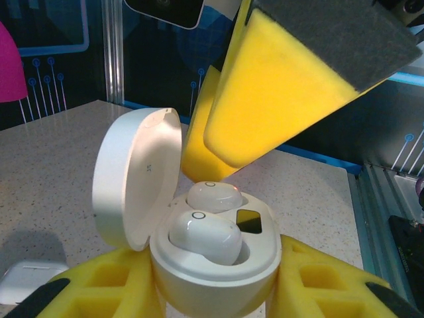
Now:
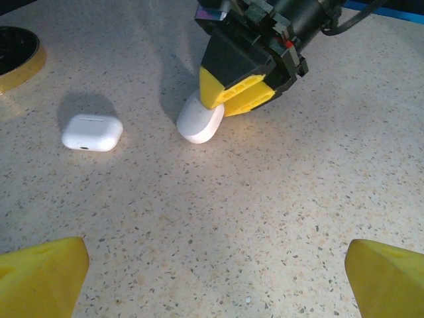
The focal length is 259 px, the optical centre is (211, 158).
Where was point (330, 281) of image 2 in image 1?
out of view
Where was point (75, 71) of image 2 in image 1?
[28, 206]
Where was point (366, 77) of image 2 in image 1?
[299, 214]
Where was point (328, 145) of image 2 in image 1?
hidden
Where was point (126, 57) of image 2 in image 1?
[83, 192]
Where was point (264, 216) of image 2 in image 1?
out of view
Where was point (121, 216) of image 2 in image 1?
out of view
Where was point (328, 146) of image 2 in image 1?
hidden
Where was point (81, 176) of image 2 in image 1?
out of view
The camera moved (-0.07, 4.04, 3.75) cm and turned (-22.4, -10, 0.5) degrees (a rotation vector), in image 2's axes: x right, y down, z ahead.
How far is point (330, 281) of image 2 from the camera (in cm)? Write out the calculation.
In image 1: out of view, so can't triangulate
Depth ≈ 19.8 cm
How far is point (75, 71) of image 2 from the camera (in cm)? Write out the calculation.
In image 1: (28, 206)
Lens distortion: small
Without the rotation = (28, 206) rotated by (22.4, 10, -0.5) degrees = (88, 105)
Parallax in y = 105 - 71 = 34 px
Pixels from centre = 105 - 158 = -53 px
Depth = (focal length * move down - pixels from centre * move ahead) / parallax = (259 * 4.04 - (-53) * 3.75) / 34 = (1046.36 - (-198.75)) / 34 = 1245.11 / 34 = 36.6 cm
